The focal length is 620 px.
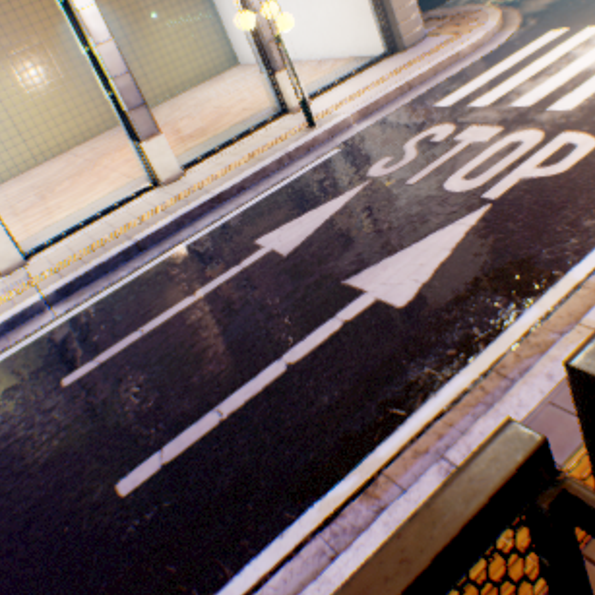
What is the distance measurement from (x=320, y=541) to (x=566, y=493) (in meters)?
3.32

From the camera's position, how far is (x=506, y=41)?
1104cm

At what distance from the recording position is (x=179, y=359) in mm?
6356

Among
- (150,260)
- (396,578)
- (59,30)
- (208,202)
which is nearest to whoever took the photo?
(396,578)

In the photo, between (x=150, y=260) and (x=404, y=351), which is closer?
(x=404, y=351)

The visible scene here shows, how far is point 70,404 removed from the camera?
254 inches

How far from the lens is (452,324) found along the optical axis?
5.16 metres

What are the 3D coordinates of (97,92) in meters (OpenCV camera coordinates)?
(-5.45, -5.70, 16.55)

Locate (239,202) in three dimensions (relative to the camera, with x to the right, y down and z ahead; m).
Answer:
(-0.86, -1.48, 9.27)

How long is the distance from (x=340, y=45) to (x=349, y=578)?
47.6 feet

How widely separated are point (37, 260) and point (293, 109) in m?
5.23

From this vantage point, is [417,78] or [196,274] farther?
[417,78]

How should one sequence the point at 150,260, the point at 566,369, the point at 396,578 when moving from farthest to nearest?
the point at 150,260 > the point at 566,369 > the point at 396,578

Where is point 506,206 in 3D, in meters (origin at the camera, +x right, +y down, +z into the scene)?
(2.19, -0.98, 6.30)

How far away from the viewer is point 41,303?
8.55 m

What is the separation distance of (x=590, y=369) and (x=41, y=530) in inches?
199

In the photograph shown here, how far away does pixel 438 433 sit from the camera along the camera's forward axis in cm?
432

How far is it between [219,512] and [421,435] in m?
1.48

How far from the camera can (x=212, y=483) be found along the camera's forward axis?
4806 millimetres

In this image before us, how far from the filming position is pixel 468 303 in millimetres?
5297

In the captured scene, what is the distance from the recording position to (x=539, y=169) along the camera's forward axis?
666 centimetres

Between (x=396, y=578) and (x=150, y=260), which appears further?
(x=150, y=260)

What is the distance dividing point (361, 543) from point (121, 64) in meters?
8.55
